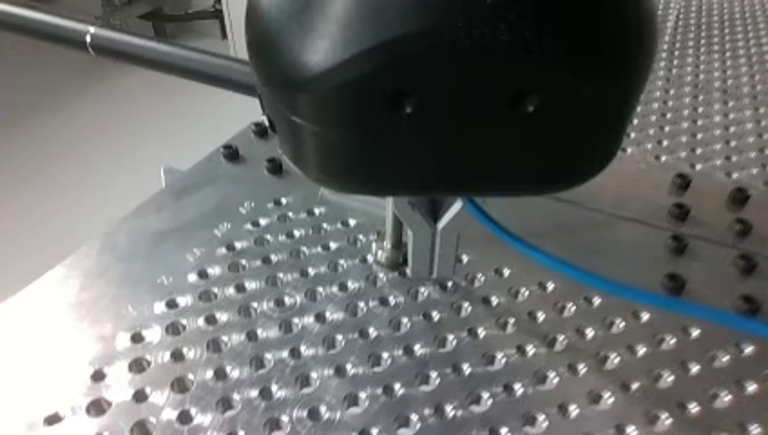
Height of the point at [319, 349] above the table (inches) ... 0.0
